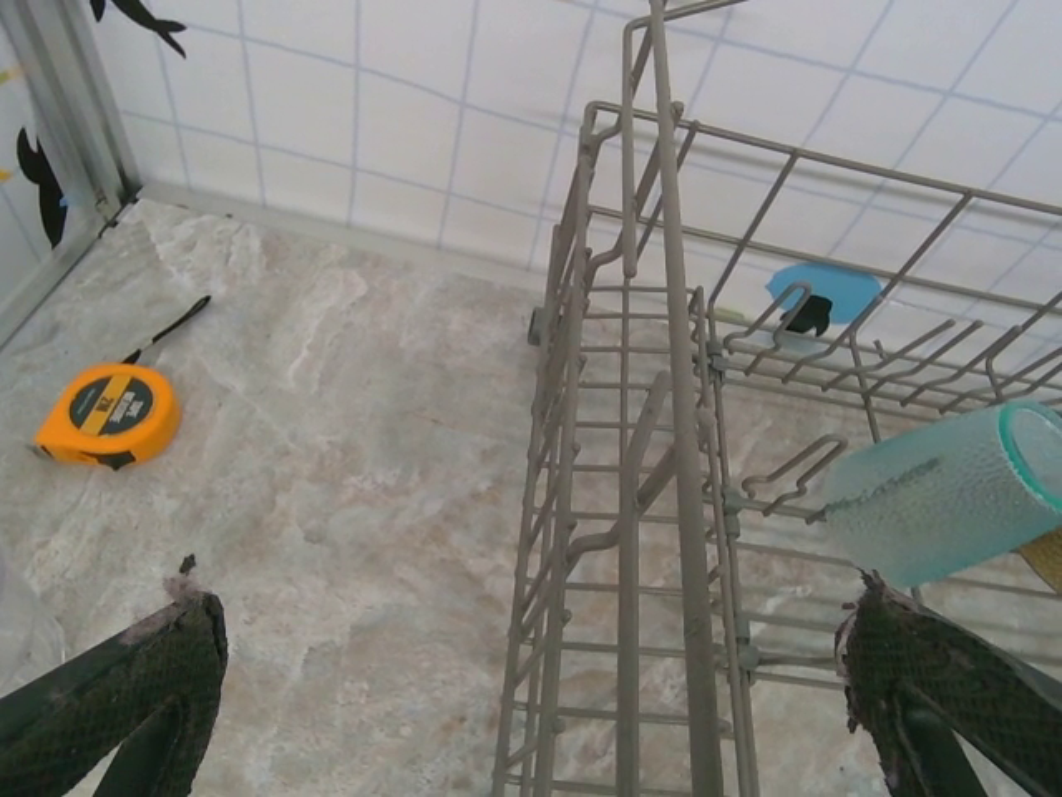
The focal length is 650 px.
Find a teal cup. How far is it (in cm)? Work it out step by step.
Location: (938, 500)
Opposite edges: (923, 427), (974, 566)
Size in the image = √((974 − 923)² + (566 − 427)²) = 148 px
Real size ≈ 6.9 cm
Distance from the camera = focal length × real size ÷ size in the image = 650 × 6.9 ÷ 148 = 30.3 cm
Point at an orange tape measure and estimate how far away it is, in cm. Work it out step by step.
Location: (108, 417)
Opposite edges: (117, 362), (168, 444)
Size in the image = √((168 − 117)² + (444 − 362)²) = 97 px
Real size ≈ 5.6 cm
Distance from the camera = focal length × real size ÷ size in the image = 650 × 5.6 ÷ 97 = 37.5 cm
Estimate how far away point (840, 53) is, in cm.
37.9
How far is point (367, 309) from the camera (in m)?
0.455
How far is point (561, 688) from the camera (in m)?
0.327
